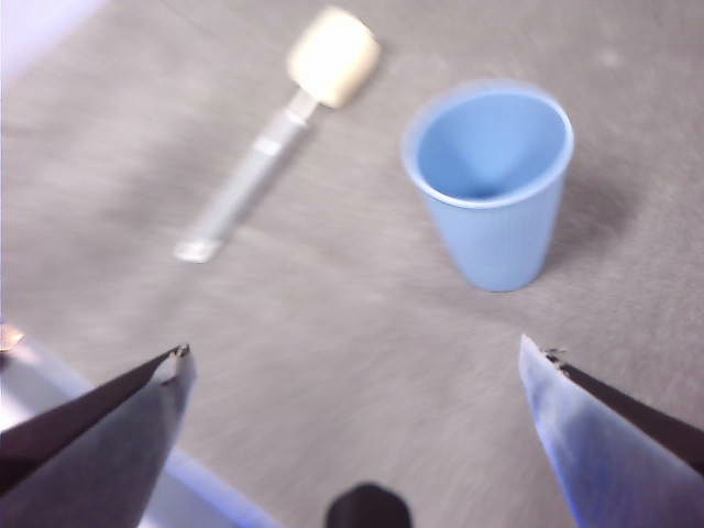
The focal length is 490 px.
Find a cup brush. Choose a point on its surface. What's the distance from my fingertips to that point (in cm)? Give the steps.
Where the fingertips would meet: at (360, 358), depth ≈ 13.4 cm
Cup brush: at (288, 120), depth ≈ 47.3 cm
Forward = object depth - fingertip depth = 47.3 - 13.4 = 33.9 cm
Right of the fingertips ≈ -6.9 cm
Down from the fingertips ≈ -16.1 cm
Distance = √(forward² + right² + down²) = √(33.9² + (-6.9)² + (-16.1)²) = 38.2 cm
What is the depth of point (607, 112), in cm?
38.7
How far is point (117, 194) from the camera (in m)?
0.498
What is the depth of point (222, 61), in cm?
58.1
